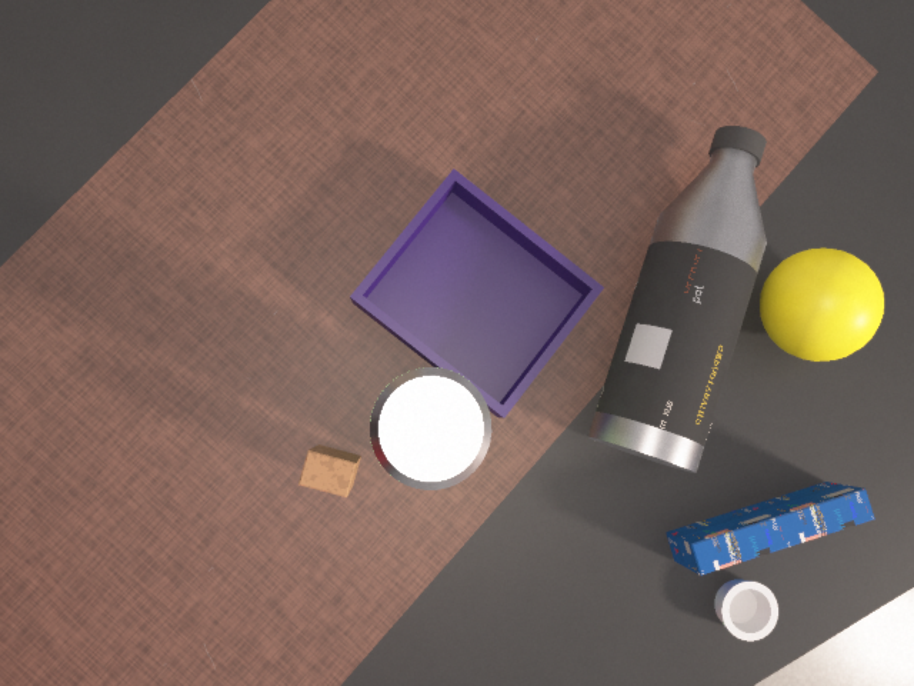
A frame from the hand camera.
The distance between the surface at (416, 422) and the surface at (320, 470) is 9.0 cm.
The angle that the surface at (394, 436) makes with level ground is 0 deg.
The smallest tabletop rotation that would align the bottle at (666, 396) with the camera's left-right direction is 71 deg.
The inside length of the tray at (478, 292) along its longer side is 10.1 cm.
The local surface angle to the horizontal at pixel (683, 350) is 9 deg.
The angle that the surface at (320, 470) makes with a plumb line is 90 deg.
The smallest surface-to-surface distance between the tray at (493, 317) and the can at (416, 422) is 0.4 cm.
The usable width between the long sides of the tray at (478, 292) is 8.5 cm.
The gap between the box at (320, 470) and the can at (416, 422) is 1.4 cm.
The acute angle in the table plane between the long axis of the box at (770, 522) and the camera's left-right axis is 16 deg.
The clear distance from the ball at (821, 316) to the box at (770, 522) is 7.4 cm.
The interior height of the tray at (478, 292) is 2.5 cm.
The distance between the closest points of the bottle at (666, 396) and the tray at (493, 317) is 1.8 cm.
